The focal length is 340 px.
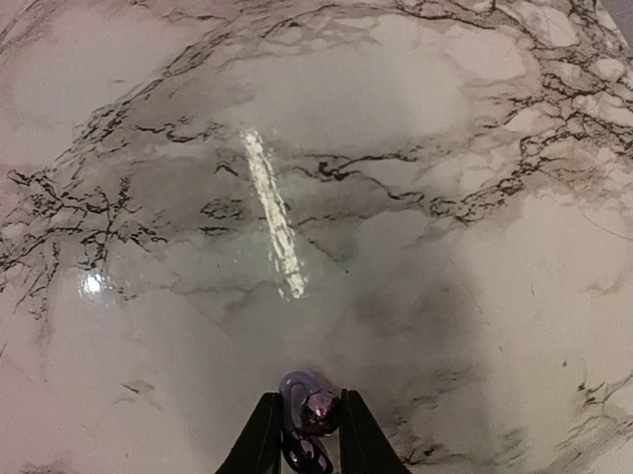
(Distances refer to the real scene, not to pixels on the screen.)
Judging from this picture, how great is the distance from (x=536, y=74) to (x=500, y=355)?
0.102 m

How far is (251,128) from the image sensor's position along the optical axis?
0.105 m

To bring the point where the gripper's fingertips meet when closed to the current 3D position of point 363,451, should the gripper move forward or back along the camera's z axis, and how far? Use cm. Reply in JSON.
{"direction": "back", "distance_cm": 3.1}

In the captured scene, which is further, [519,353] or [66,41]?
[66,41]

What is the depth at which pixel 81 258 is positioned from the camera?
109 millimetres

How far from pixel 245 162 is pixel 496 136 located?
0.272ft

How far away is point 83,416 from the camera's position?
0.353ft

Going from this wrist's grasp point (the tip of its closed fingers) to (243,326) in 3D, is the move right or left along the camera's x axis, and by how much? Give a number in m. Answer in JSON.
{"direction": "left", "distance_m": 0.021}

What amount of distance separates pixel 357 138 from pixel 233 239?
0.050 meters

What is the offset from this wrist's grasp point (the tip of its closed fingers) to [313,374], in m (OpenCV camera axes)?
(0.000, -0.008, 0.007)

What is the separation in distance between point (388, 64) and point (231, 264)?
83 mm

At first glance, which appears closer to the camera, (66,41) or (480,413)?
(480,413)

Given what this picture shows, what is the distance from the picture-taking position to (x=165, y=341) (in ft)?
0.345

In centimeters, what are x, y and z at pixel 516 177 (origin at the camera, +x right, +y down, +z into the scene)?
(6.9, -1.9, 9.8)

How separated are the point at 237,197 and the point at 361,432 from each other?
76mm

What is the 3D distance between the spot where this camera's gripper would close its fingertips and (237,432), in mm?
31

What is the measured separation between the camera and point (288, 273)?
10.3cm

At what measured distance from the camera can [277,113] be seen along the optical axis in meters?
0.105

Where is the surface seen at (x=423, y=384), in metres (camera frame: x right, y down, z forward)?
(0.037, 0.048, 0.098)

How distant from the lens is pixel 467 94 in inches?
3.93

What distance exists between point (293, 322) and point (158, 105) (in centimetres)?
8.9

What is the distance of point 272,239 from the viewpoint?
10.3 cm

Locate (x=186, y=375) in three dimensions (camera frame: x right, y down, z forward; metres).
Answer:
(-0.041, 0.048, 0.104)

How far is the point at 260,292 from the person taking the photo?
0.338 feet
